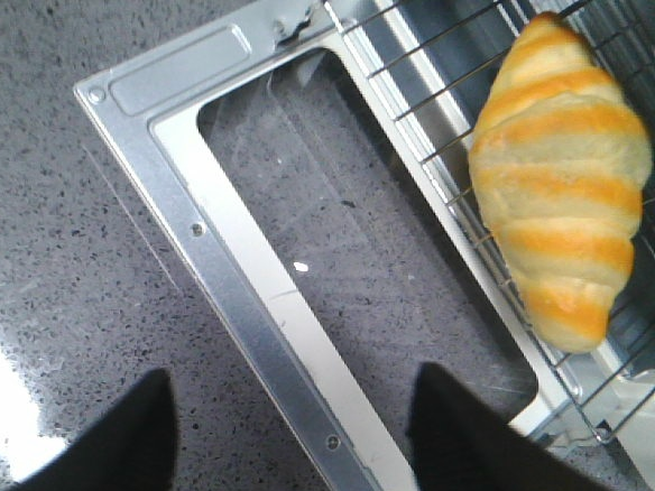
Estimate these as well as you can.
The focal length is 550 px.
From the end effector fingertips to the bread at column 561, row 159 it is one hundred sixty-five millimetres.
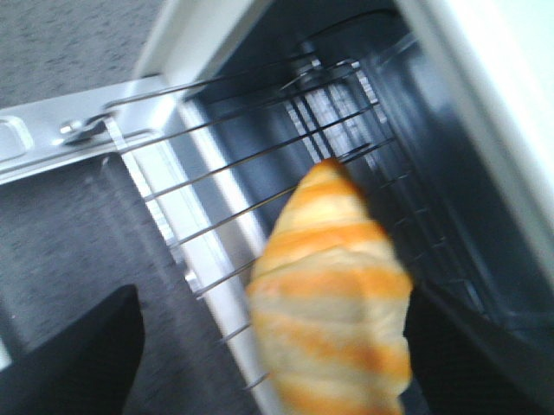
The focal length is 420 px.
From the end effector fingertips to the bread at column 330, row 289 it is forty-eight millimetres.
